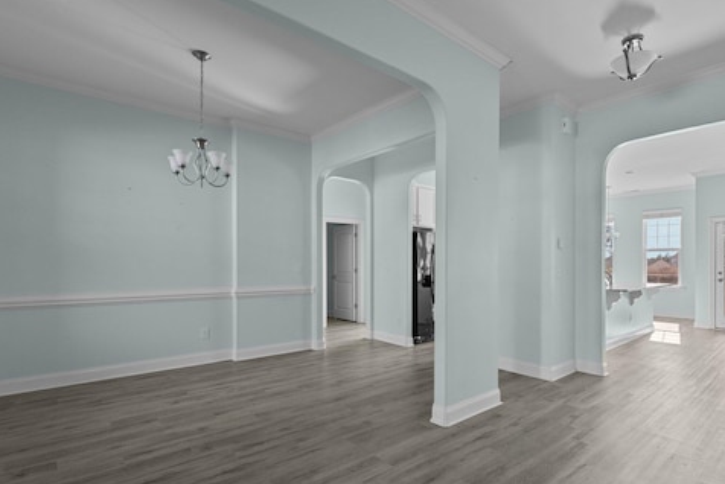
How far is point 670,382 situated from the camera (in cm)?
375

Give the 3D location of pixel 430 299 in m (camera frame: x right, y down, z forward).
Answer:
(1.09, 0.91, 6.19)

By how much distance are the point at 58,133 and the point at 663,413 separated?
237 inches

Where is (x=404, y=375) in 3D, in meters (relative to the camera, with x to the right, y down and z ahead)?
(0.47, 1.45, 4.25)

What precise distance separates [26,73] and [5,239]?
155cm

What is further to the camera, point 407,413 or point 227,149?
point 227,149

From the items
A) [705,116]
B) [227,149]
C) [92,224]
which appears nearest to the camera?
[705,116]

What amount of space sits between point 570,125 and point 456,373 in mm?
3058

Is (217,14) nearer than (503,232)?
Yes

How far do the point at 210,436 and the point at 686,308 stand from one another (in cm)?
956

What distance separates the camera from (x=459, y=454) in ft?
7.95

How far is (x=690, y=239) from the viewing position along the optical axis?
26.5 feet

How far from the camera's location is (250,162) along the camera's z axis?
17.3 ft

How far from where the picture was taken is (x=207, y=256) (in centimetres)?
500

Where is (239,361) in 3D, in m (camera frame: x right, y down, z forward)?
(-1.48, 1.48, 4.96)

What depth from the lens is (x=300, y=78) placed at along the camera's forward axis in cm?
392

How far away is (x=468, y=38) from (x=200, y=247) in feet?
12.0

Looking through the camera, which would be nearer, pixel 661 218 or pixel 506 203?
pixel 506 203

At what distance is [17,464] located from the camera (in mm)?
2475

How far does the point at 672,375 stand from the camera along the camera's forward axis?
158 inches

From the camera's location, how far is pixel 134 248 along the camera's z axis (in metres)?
4.53

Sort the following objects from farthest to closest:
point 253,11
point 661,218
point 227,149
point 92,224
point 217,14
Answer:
point 661,218 > point 227,149 > point 92,224 > point 217,14 > point 253,11

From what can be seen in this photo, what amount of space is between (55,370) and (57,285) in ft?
2.70
